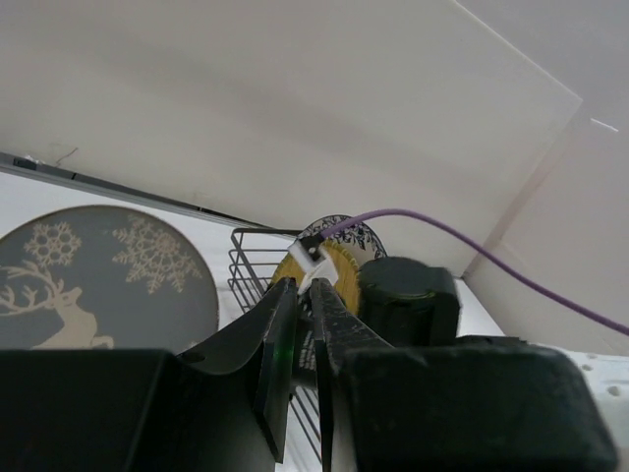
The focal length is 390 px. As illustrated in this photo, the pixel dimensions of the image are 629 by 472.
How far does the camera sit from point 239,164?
0.78 metres

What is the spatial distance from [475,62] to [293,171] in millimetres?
438

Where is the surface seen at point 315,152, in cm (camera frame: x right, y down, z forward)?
(-0.3, -18.6, 80.7)

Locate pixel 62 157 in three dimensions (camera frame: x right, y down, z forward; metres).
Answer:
(-0.457, -0.150, 0.683)

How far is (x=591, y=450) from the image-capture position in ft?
0.09

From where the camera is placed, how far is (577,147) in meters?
0.94

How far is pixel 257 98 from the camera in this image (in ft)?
2.34

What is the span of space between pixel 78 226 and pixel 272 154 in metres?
0.49

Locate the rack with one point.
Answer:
(246, 264)

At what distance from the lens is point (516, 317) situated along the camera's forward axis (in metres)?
0.99

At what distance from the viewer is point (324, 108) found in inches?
29.80

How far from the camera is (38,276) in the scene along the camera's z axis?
32.9cm

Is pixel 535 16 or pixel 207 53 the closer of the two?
pixel 207 53

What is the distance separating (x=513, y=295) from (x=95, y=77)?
105.0 cm

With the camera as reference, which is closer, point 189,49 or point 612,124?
point 189,49

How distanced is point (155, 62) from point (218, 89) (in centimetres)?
10.9

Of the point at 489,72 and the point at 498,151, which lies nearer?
the point at 489,72

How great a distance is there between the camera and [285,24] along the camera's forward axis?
25.57 inches
